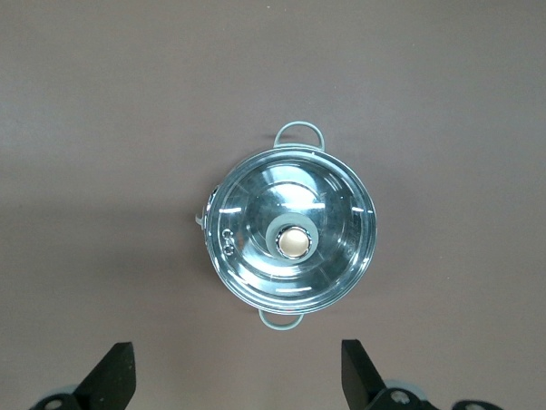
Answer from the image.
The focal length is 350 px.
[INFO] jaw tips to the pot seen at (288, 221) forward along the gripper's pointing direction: 29.6 centimeters
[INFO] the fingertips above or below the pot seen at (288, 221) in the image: below
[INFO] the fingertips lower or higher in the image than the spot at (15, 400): higher
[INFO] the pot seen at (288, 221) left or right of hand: right
